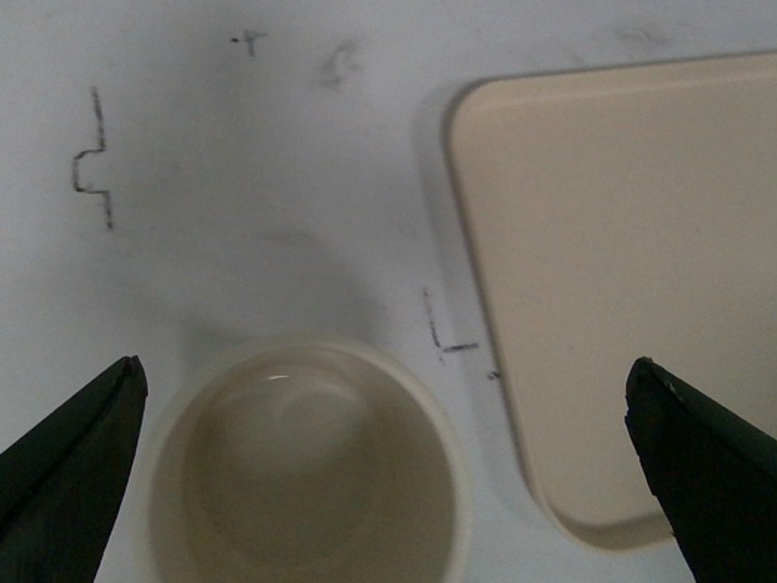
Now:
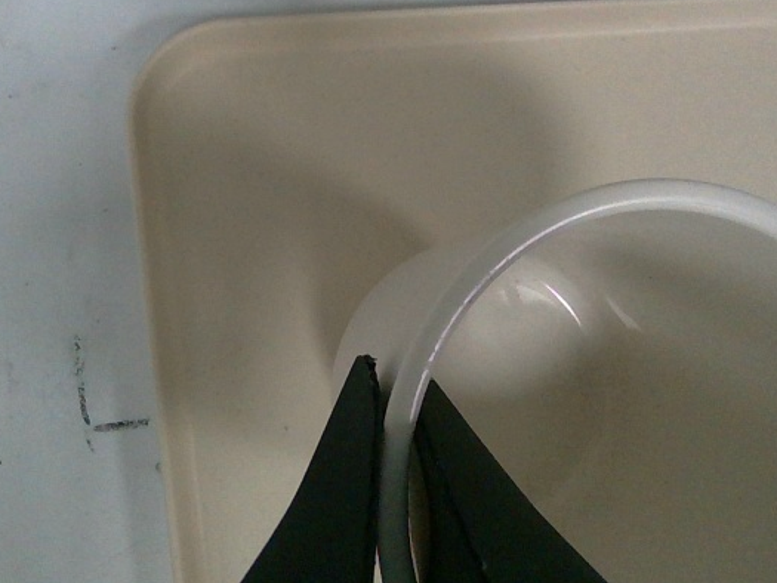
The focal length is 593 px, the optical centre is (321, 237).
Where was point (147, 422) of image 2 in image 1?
[477, 345]
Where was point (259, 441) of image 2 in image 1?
[553, 356]
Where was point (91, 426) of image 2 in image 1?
[441, 349]
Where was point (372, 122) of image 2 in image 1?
[592, 143]
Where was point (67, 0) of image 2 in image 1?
[391, 74]
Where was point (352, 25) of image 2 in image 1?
[573, 83]
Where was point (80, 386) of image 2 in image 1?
[431, 321]
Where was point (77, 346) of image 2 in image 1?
[426, 295]
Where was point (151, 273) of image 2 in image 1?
[469, 244]
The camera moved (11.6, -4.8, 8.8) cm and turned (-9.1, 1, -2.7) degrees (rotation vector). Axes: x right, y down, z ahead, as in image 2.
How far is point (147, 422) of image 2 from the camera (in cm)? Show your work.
Same point in image 1: (477, 345)
Lens distortion: small
Corrected for the turn = (477, 345) rotated by (9.1, -1, 2.7) degrees = (460, 256)
Parallax in x = 460 - 147 = 313 px
Pixels from centre = 460 - 321 = 139 px
Depth = (focal length × move right - pixels from centre × move ahead) / parallax = (593 × 11.6 - 139 × 8.8) / 313 = (6878.8 - 1223.2) / 313 = 5655.6 / 313 = 18.1 cm
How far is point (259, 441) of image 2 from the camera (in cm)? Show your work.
Same point in image 1: (553, 356)
Lens distortion: small
Corrected for the turn = (553, 356) rotated by (9.1, -1, 2.7) degrees = (533, 270)
Parallax in x = 533 - 259 = 274 px
Pixels from centre = 533 - 321 = 212 px
Depth = (focal length × move right - pixels from centre × move ahead) / parallax = (593 × 11.6 - 212 × 8.8) / 274 = (6878.8 - 1865.6) / 274 = 5013.2 / 274 = 18.3 cm
